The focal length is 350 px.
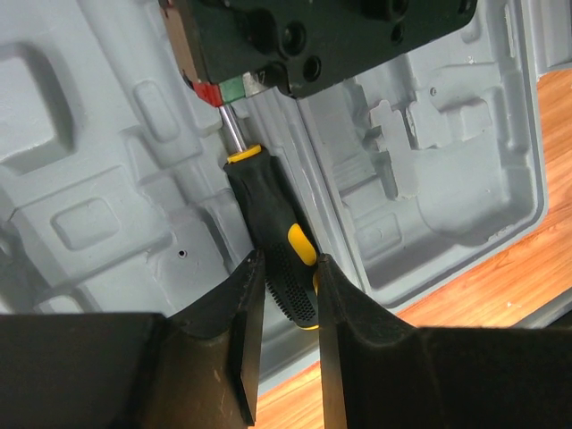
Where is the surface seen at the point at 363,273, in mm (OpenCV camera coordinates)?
(34, 26, 163)

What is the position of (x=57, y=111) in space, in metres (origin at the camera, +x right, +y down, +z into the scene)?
(-0.076, -0.035, 0.112)

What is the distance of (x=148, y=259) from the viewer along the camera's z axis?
127mm

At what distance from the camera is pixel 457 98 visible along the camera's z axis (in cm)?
16.8

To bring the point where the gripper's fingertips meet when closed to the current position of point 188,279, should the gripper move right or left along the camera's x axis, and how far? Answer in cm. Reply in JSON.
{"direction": "left", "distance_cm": 3.8}

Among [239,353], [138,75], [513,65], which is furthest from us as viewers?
[513,65]

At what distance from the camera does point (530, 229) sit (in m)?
0.205

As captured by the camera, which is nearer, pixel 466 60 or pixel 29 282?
pixel 29 282

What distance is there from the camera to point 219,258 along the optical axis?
13.6 centimetres

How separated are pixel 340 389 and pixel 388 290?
117 mm

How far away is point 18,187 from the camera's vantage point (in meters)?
0.114

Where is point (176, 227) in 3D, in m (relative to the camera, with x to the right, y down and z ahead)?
(-0.043, 0.004, 0.130)

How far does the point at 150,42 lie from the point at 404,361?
12.4 centimetres

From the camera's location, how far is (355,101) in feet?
0.493

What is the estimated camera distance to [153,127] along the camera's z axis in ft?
0.404

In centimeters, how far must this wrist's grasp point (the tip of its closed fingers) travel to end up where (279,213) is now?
2.6

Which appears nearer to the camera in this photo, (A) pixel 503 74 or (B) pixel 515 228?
(A) pixel 503 74

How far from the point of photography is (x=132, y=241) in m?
0.126

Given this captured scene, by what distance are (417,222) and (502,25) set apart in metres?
0.102

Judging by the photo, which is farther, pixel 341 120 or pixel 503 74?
pixel 503 74

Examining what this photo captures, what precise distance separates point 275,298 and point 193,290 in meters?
0.034

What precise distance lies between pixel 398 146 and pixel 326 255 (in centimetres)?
6.1

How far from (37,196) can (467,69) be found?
0.189 metres

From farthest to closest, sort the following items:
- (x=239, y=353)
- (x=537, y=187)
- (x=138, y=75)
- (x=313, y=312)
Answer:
(x=537, y=187) → (x=313, y=312) → (x=138, y=75) → (x=239, y=353)

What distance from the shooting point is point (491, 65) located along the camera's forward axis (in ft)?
0.557

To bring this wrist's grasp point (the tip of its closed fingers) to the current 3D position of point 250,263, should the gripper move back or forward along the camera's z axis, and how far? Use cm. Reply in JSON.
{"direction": "back", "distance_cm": 2.3}

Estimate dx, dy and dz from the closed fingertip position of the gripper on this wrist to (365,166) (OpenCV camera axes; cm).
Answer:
(3.5, -4.2, 1.0)
